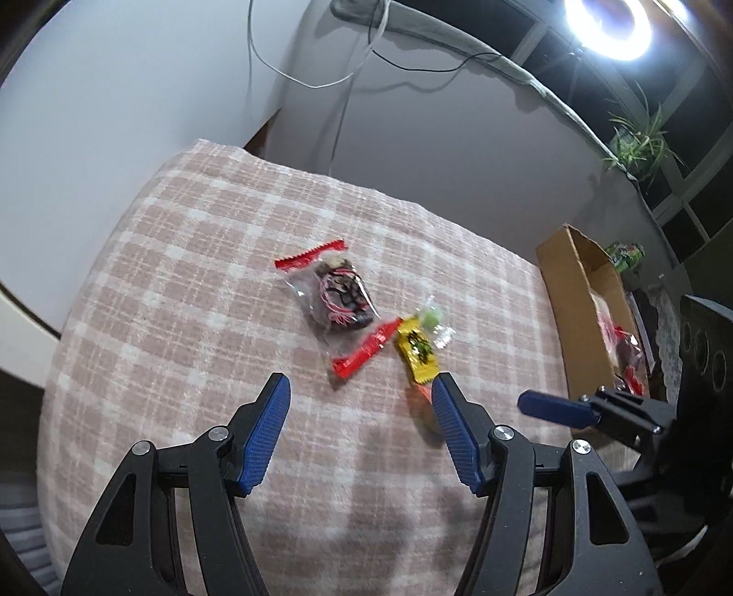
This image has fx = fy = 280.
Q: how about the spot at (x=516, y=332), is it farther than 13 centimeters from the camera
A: Yes.
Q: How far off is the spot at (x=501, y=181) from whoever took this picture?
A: Roughly 61.9 centimeters.
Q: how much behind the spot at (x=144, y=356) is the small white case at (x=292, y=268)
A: I can't answer that: there isn't a small white case in the photo.
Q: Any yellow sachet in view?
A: Yes.
